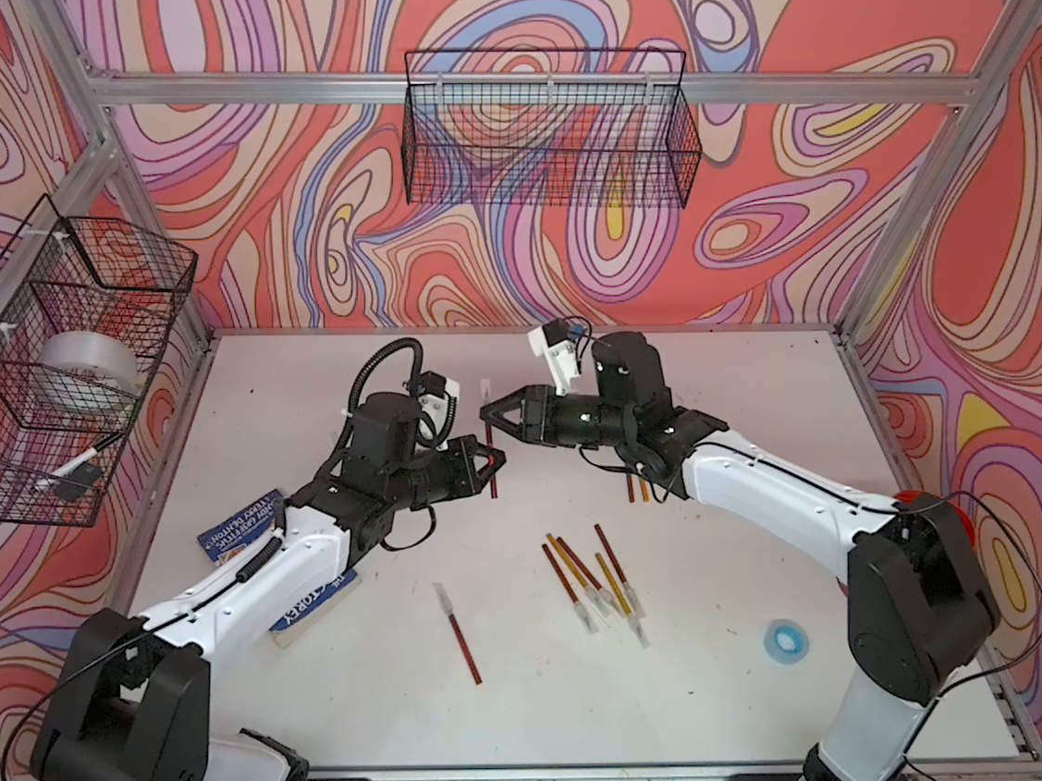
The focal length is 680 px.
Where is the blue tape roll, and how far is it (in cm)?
(782, 637), 87.0 cm
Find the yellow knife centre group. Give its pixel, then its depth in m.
(550, 537), 0.966 m
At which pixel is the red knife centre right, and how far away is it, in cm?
(633, 598), 90.6 cm
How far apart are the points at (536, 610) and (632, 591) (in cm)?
13.2
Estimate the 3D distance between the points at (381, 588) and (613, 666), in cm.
32.2
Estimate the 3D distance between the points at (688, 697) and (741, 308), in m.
0.711
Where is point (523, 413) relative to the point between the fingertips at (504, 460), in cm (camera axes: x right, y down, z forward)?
2.1, -5.9, -5.6
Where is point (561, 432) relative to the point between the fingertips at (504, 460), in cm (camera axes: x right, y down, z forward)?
6.3, -3.9, -7.6
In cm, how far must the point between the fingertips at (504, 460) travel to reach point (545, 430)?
11.1
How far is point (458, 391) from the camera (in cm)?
78.9
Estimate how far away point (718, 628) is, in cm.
89.0
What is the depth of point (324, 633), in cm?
88.3
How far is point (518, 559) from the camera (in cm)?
94.6
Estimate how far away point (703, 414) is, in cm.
67.6
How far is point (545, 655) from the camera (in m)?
0.861
